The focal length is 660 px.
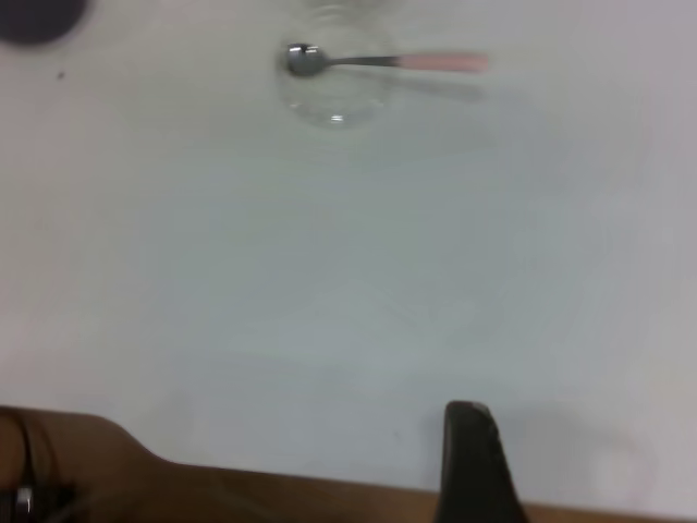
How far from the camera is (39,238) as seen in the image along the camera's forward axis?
18.84 inches

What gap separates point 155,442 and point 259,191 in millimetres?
185

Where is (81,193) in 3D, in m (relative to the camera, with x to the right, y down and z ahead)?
(-0.190, -0.054, 0.484)

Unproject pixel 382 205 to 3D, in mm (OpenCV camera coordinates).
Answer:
(28, -44, 464)

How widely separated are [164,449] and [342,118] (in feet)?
0.852

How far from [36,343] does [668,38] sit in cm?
49.5

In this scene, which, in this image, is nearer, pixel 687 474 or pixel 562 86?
pixel 687 474

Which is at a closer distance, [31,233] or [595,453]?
[595,453]

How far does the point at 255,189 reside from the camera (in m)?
0.473

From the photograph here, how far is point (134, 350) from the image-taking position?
453mm

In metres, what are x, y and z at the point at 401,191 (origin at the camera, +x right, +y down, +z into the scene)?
(0.041, -0.054, 0.466)

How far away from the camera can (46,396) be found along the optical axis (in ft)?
1.480

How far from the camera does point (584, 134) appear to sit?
1.529 ft

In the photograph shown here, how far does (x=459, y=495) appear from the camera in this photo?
3.66 inches

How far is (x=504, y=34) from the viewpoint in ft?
1.604

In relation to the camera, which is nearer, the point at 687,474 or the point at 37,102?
the point at 687,474

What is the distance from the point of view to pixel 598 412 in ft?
1.384

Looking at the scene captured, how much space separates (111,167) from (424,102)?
23.2 centimetres

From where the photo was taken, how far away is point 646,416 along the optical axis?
1.377 ft

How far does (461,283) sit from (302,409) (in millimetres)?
135

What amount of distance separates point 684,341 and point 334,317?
22.6cm
